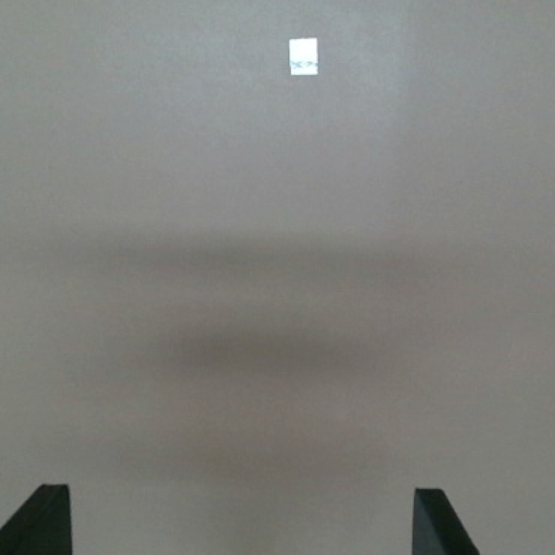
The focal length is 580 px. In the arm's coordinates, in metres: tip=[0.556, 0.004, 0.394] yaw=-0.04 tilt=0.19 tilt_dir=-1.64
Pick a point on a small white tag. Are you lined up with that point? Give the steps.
Small white tag: pixel (303, 51)
Where the gripper would land: (271, 230)
Error right in the image ≈ 0.033 m
Error up in the image ≈ 0.159 m
Image right, in the arm's axes = (cos(yaw), sin(yaw)) = (cos(-0.04), sin(-0.04)) = (0.999, -0.040)
Image up, in the arm's axes = (-sin(yaw), cos(yaw)) = (0.040, 0.999)
Move = error right × image right + error up × image up = 0.033 × (0.999, -0.040) + 0.159 × (0.040, 0.999) = (0.039, 0.158) m
Goal = tip + move = (0.556, 0.004) + (0.039, 0.158) = (0.595, 0.162) m
Distance to move = √(0.039² + 0.158²) = 0.163 m
Lined up (within 0.02 m)? 0.163 ≥ 0.02, so no
